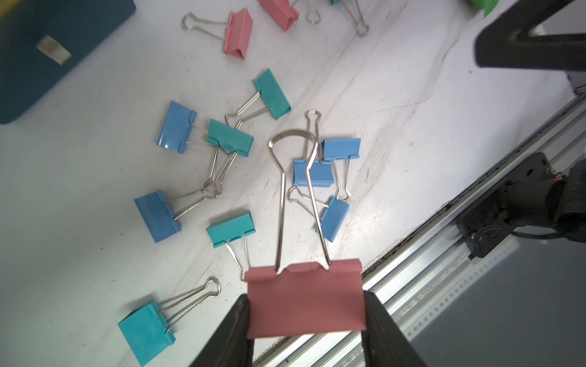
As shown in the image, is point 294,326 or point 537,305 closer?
point 294,326

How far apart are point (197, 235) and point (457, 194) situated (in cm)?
37.2

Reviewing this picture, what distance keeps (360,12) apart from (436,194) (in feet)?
0.880

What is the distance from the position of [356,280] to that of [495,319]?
0.398m

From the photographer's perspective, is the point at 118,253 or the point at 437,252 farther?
the point at 437,252

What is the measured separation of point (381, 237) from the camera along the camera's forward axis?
29.1cm

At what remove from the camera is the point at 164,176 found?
0.788 feet

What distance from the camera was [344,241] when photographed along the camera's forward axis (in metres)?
0.281

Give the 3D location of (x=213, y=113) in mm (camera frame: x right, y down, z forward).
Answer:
(-109, -81, 251)

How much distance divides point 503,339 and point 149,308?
502 mm

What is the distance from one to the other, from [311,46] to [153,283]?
33.7 cm

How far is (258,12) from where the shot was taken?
0.263m

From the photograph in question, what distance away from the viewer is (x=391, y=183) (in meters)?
0.295

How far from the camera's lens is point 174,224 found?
9.09 inches

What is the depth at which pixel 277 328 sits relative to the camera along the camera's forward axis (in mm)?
85

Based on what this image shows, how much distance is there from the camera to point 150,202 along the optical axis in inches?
8.85

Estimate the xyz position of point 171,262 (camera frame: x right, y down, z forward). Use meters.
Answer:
(-0.154, 0.085, 0.240)

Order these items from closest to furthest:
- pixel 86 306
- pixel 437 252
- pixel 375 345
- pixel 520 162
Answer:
pixel 375 345
pixel 86 306
pixel 437 252
pixel 520 162

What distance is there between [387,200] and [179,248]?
275mm

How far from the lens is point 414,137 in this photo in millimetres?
302

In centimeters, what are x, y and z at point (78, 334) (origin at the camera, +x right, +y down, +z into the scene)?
(-24.5, 15.2, 22.4)

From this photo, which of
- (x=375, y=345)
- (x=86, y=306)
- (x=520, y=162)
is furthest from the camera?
(x=520, y=162)

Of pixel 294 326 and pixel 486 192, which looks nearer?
pixel 294 326
